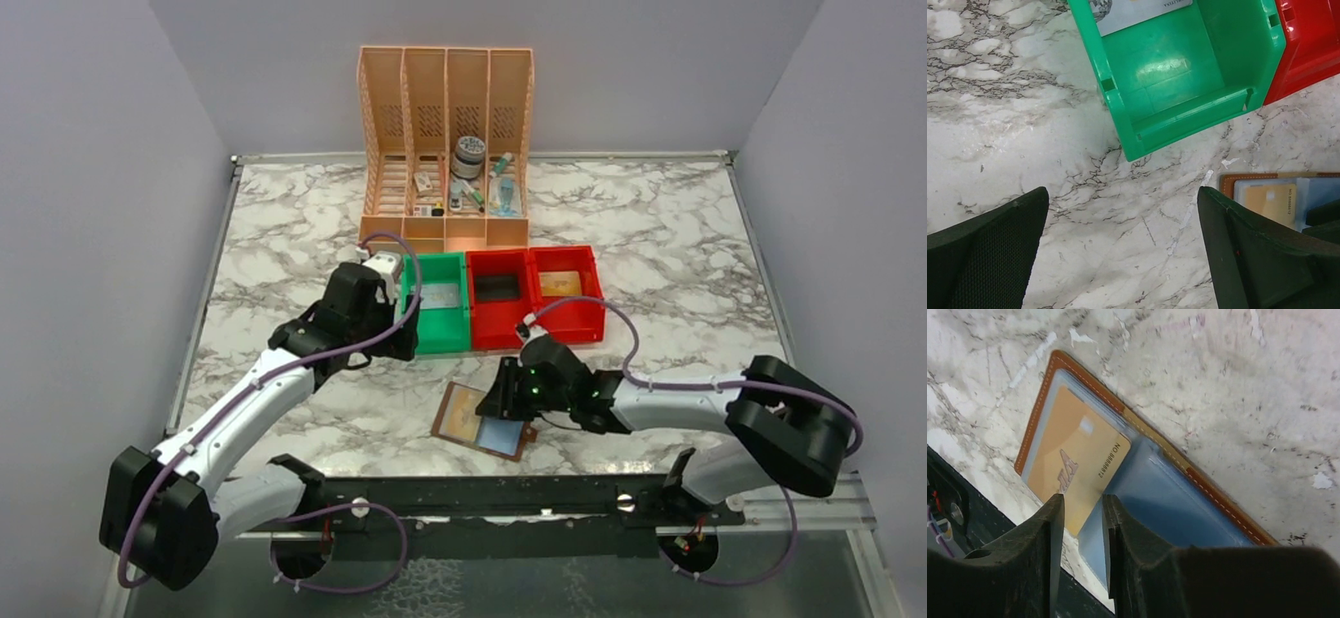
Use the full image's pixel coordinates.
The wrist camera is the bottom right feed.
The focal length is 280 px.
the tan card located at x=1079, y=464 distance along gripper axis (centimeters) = 2.5
